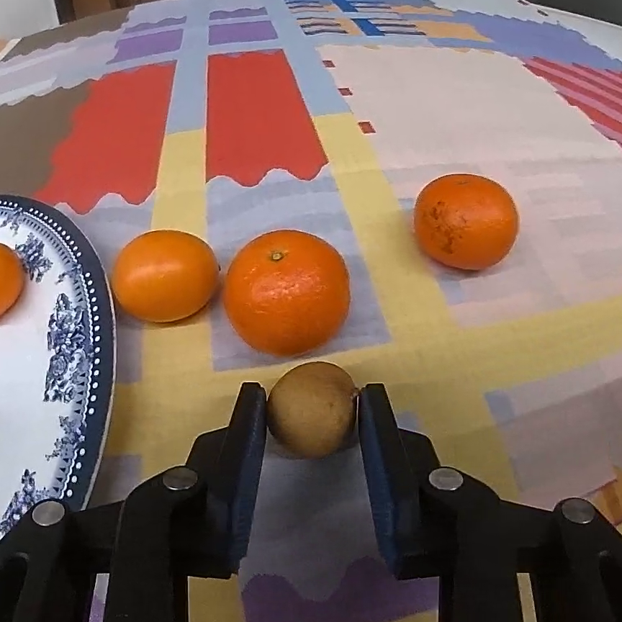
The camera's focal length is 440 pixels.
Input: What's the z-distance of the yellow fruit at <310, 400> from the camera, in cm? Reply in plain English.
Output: The estimated depth of the yellow fruit at <310, 400> from the camera is 11.0 centimeters.
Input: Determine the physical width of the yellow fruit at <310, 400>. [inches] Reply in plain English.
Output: The yellow fruit at <310, 400> is roughly 0.9 inches across.
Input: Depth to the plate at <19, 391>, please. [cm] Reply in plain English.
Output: The camera is separated from the plate at <19, 391> by 12.5 centimeters.
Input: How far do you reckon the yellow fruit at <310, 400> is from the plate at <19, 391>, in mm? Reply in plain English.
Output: As the crow flies, the yellow fruit at <310, 400> to the plate at <19, 391> is 102 millimeters.
